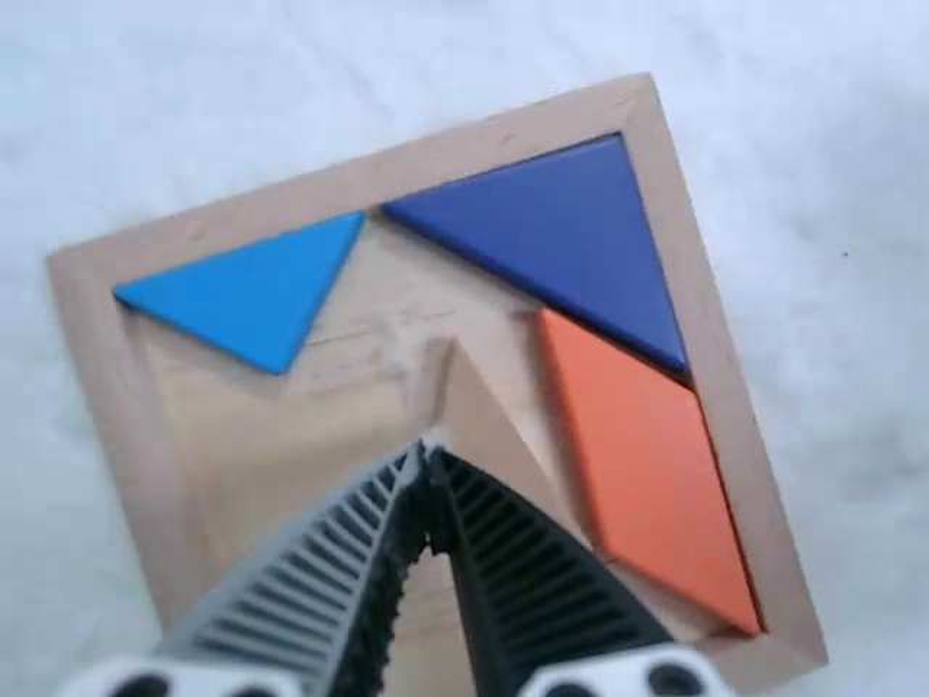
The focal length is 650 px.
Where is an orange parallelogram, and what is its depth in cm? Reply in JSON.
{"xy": [646, 465], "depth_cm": 12.7}
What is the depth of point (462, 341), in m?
0.131
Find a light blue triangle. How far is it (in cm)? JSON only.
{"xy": [248, 291], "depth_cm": 12.2}
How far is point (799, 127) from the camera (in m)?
0.136
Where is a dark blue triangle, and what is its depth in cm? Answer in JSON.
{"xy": [559, 234], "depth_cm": 12.7}
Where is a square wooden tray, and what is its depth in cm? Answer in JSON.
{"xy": [118, 378], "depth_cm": 12.4}
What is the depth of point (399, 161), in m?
0.127
